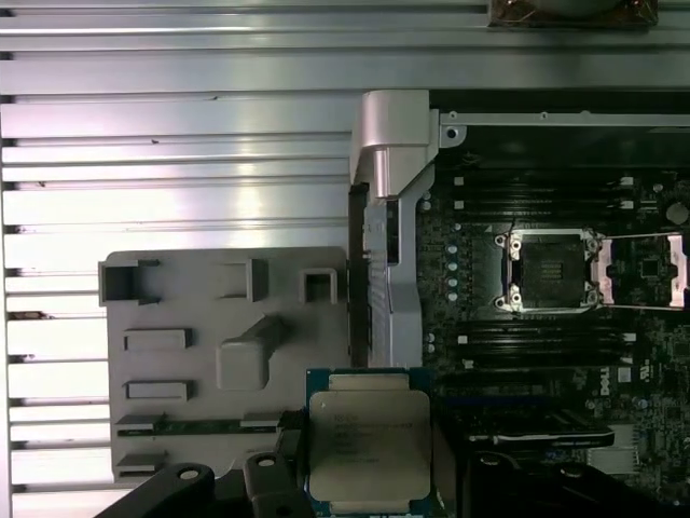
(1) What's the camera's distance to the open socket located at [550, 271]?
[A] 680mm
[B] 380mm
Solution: B
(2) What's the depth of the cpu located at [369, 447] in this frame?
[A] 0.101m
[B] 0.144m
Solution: B
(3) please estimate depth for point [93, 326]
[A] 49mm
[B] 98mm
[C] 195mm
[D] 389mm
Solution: D
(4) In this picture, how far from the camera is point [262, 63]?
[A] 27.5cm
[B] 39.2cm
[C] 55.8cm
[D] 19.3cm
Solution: B
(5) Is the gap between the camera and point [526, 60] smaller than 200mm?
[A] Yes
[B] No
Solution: B
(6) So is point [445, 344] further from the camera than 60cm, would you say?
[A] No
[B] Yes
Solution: A
